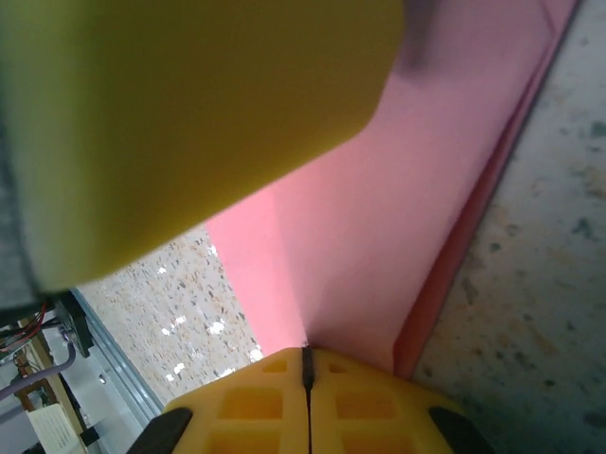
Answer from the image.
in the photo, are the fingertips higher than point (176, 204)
No
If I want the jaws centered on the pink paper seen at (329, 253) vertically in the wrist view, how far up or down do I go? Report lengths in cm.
Up by 3 centimetres
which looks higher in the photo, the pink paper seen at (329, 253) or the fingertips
The pink paper seen at (329, 253)
